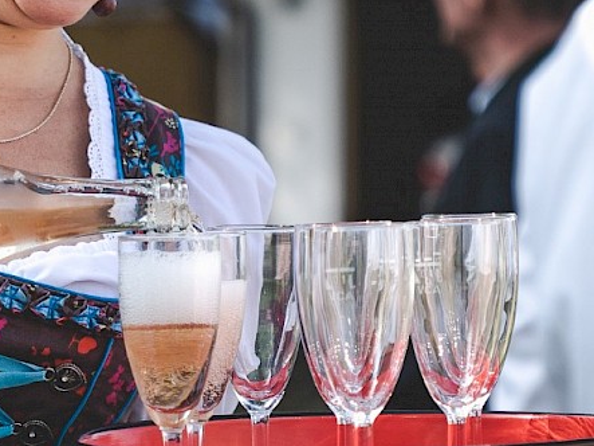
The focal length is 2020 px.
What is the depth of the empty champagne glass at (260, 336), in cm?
173.7
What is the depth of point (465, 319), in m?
1.77
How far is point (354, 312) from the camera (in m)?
1.73
